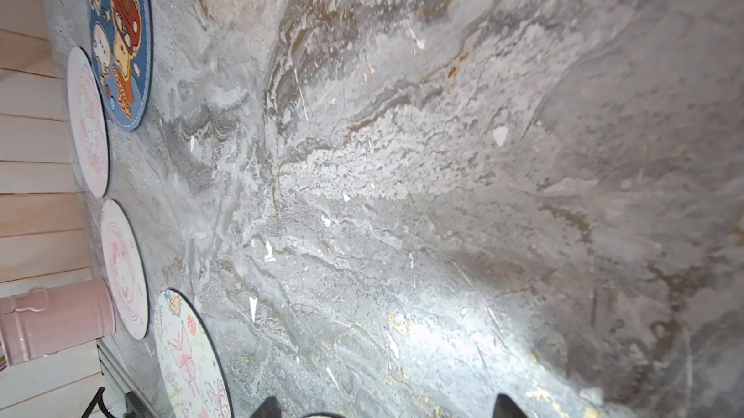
The gripper-frame move from the fingertips to the blue coaster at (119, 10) is 26.6 cm left, 14.1 cm up and 29.1 cm forward.
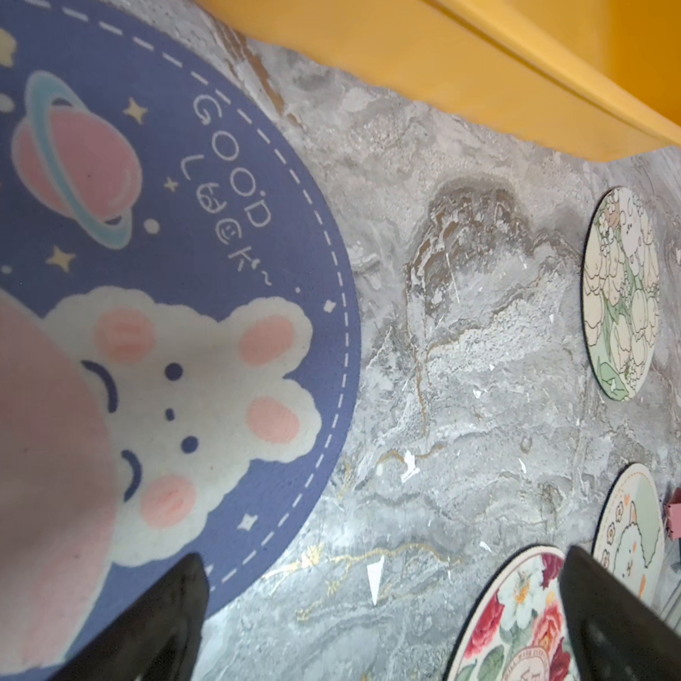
The gripper-frame move from the fingertips to the yellow plastic storage box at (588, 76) is 7.7 cm right, 10.9 cm up and 11.0 cm forward.
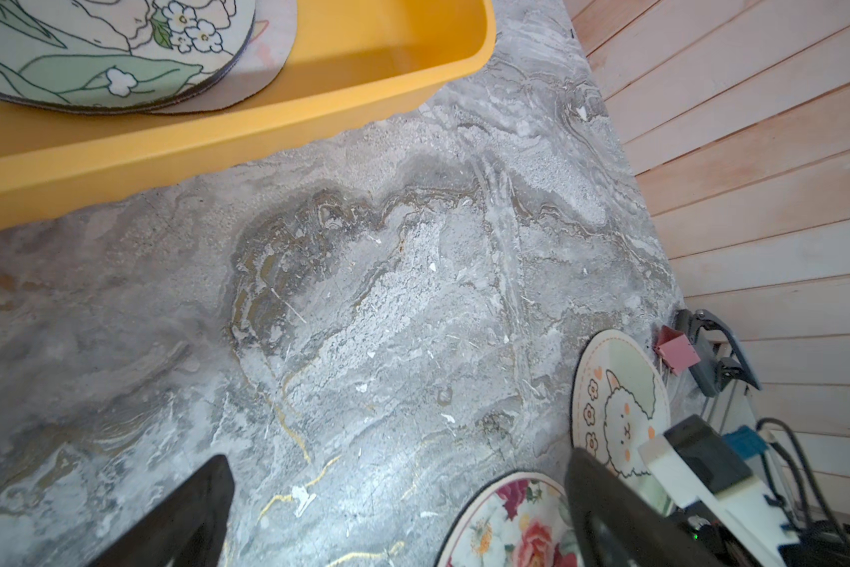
The gripper-frame move from the fingertips to the yellow plastic storage box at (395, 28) is 0.3 cm left, 12.8 cm up and 24.6 cm forward.
